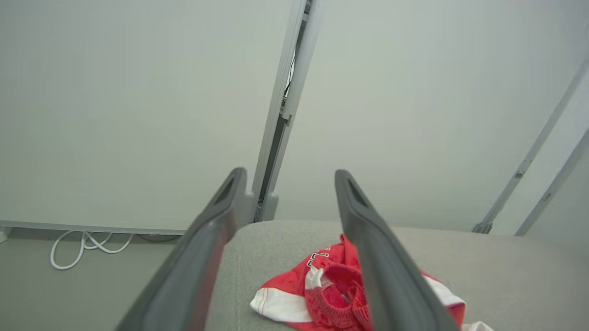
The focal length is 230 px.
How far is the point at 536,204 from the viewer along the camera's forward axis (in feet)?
3.132

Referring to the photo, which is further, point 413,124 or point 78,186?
point 413,124

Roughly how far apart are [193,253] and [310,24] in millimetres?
616

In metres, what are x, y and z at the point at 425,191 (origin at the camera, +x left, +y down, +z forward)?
(-0.538, 0.114, 0.906)

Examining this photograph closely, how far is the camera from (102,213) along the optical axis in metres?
0.613

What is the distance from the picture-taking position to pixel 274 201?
73.5 cm

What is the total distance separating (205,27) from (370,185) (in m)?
0.688

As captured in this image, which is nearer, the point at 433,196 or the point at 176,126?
the point at 176,126

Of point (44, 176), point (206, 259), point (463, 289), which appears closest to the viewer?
point (206, 259)

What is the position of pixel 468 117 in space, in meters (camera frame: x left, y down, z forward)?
(-0.635, -0.166, 0.798)

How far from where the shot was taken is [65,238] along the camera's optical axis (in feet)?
2.114

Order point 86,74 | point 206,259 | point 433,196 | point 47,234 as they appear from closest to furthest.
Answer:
point 206,259 → point 86,74 → point 47,234 → point 433,196

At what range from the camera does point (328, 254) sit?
315mm

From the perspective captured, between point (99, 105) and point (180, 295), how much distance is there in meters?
0.636

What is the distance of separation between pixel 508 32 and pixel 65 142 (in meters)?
1.313

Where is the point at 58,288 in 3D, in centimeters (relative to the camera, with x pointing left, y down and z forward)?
(58.2, 31.3, 51.9)

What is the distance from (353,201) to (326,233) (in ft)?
1.198

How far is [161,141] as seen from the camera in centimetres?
57.5

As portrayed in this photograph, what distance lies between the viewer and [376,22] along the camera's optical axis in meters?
0.585

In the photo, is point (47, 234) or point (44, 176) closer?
point (44, 176)

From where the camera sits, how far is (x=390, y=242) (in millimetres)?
68

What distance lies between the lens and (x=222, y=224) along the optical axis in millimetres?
78

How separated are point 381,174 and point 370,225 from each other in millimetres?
792
